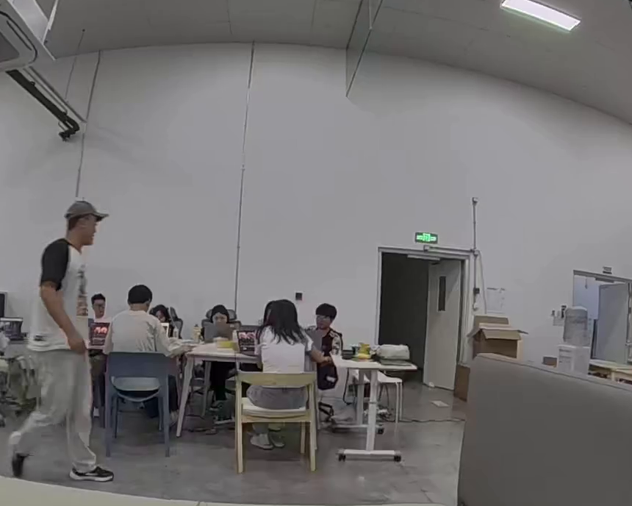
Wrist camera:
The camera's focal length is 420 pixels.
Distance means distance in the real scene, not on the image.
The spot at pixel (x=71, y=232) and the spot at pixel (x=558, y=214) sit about seven hundred forty centimetres from each other.
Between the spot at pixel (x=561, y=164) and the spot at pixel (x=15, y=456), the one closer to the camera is the spot at pixel (x=15, y=456).
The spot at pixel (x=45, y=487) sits one hundred three centimetres from the camera.
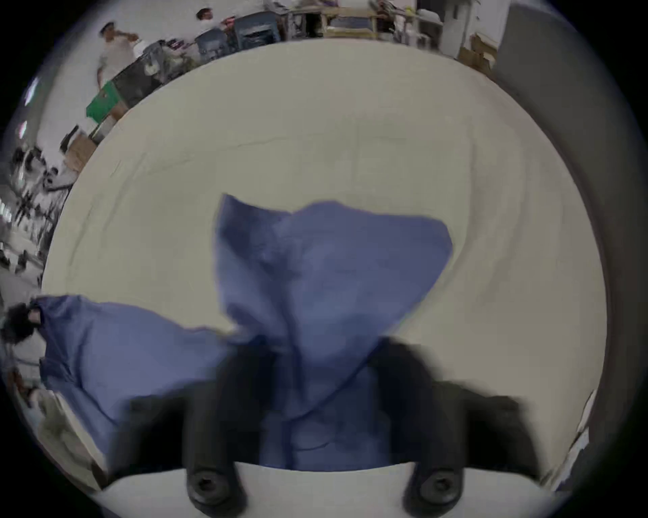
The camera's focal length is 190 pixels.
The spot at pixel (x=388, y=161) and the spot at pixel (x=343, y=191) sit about six centimetres from each other.
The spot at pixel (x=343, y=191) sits fifteen centimetres from the camera.
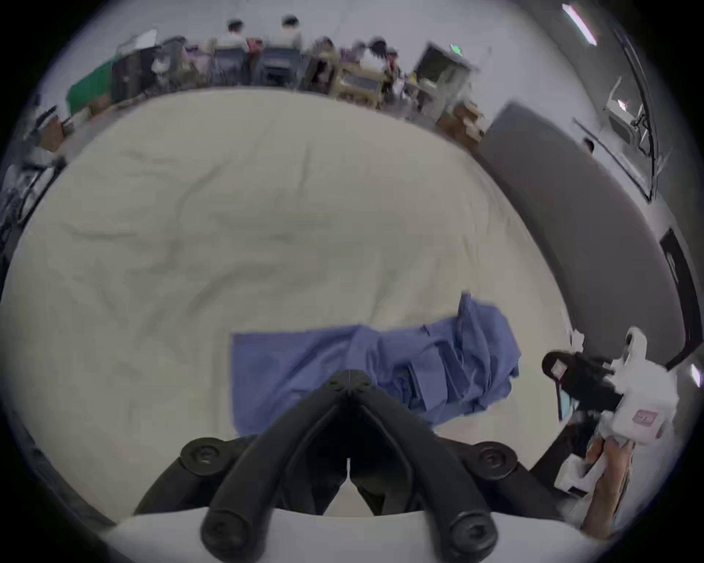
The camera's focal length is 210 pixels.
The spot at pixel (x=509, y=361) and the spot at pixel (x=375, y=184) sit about thirty-eight centimetres from each other.
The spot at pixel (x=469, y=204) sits fifty-two centimetres from the camera.
